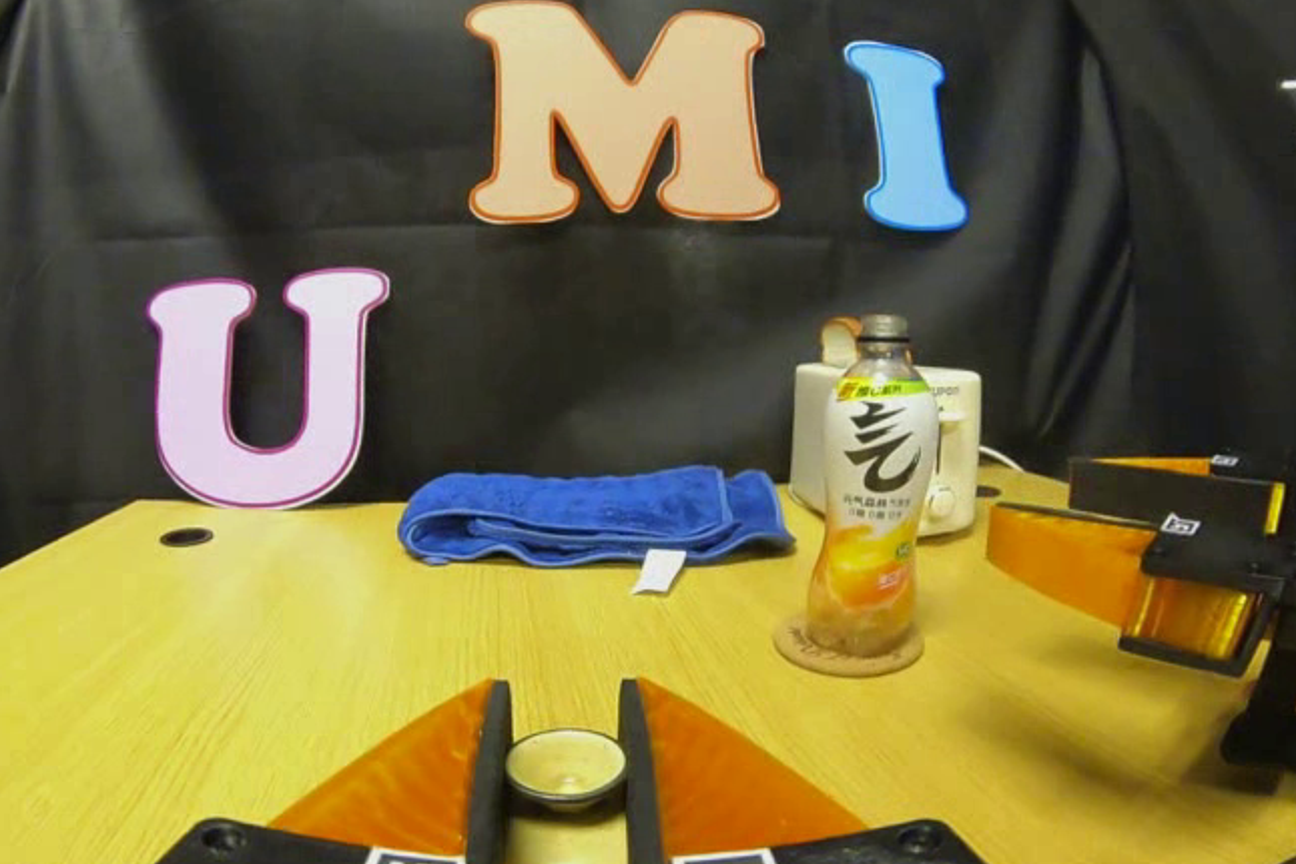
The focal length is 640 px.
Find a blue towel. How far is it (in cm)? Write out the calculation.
Position in the image: (548, 520)
Edges: (399, 523), (780, 511)
Size in pixels = √((780 − 399)² + (523 − 511)²) = 381 px
Physical size ≈ 32.3 cm
Distance from the camera = focal length × physical size ÷ size in pixels = 640 × 32.3 ÷ 381 = 54.3 cm
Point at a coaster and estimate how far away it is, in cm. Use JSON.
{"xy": [799, 650], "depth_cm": 30.5}
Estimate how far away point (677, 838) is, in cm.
8.5
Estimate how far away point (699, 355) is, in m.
0.675
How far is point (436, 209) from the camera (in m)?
0.641
